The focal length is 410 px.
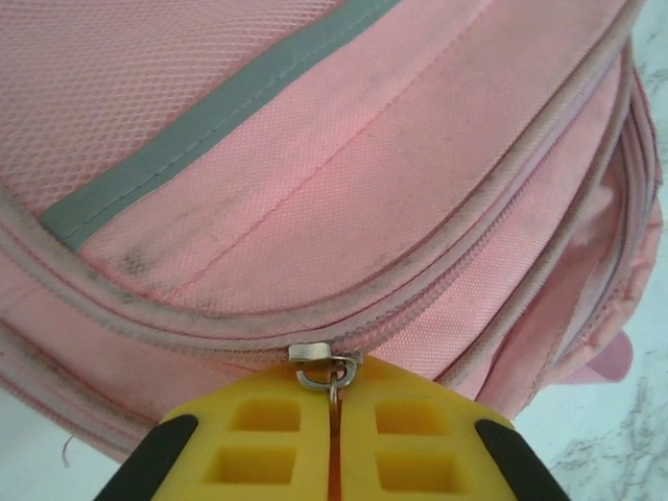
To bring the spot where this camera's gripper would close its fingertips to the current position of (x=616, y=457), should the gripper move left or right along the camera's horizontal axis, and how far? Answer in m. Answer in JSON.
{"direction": "right", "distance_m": 0.164}

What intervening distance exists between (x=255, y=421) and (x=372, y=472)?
0.089 ft

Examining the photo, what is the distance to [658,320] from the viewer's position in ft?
0.799

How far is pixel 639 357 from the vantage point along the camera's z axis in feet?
0.787

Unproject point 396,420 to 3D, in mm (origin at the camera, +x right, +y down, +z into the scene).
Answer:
(11, 30, 72)

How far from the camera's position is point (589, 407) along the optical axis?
0.234m

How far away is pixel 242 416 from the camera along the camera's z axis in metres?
0.072

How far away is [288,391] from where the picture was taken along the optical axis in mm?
73

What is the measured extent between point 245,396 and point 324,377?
0.015 m

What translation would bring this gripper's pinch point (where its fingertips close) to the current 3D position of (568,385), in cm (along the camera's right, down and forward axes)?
(13.6, 4.9, 13.8)

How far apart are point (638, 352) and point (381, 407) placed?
0.247 meters

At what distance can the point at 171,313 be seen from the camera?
0.086 metres

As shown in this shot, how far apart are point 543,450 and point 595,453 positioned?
0.104ft

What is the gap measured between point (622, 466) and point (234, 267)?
267 millimetres

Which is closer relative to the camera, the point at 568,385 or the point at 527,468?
the point at 527,468

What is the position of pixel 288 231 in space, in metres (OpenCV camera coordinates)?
(-0.010, -0.004, 0.093)

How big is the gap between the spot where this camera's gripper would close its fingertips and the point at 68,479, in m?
0.196

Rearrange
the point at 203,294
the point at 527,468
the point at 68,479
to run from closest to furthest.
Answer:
the point at 527,468, the point at 203,294, the point at 68,479

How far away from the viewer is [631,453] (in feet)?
0.767

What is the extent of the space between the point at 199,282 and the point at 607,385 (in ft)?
0.827

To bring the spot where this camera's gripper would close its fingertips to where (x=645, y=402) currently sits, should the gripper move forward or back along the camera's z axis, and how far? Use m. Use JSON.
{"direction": "forward", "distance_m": 0.142}

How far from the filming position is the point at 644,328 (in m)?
0.242

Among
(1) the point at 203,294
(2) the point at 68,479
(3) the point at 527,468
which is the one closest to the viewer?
(3) the point at 527,468

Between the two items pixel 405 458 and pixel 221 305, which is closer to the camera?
pixel 405 458

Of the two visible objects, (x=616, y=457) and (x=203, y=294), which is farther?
(x=616, y=457)

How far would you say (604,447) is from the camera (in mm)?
233

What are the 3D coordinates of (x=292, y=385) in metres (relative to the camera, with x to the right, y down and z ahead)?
(-0.007, 0.025, 0.075)
